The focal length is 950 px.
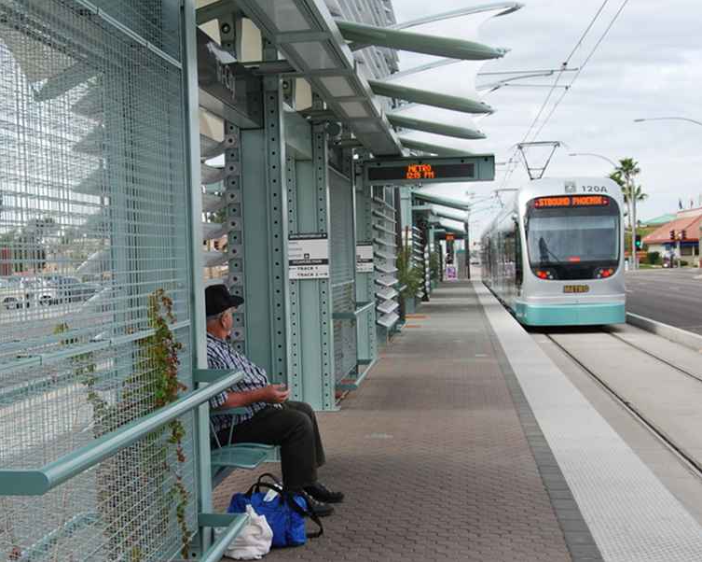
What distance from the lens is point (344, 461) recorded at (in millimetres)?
7706

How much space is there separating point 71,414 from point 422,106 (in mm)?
9638

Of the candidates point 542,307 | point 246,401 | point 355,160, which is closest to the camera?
point 246,401

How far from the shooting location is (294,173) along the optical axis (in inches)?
402

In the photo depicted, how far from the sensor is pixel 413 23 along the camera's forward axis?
397 inches

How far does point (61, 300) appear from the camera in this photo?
344cm

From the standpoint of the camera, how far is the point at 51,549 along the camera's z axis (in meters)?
3.32

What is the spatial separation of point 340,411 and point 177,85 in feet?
19.7

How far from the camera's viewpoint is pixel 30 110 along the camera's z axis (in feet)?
10.6

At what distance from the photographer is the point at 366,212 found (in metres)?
15.1

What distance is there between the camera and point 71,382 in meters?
3.49

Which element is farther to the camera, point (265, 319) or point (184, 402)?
point (265, 319)

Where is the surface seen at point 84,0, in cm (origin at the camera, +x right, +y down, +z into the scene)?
(-103, -108, 368)

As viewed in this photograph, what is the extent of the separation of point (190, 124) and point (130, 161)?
0.70 metres

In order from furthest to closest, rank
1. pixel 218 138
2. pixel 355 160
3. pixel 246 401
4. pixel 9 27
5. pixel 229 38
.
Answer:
pixel 355 160 > pixel 218 138 > pixel 229 38 > pixel 246 401 > pixel 9 27

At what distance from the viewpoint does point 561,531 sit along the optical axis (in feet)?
18.5

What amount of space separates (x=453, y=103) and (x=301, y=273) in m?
2.42

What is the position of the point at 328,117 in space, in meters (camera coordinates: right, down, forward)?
(-0.24, -1.74, 10.11)

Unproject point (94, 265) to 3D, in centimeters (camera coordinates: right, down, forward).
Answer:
(-103, -6, 384)

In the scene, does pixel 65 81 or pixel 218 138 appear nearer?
pixel 65 81

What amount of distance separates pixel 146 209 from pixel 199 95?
7.54 feet

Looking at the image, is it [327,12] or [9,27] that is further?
[327,12]

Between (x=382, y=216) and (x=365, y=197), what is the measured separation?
2.18 m
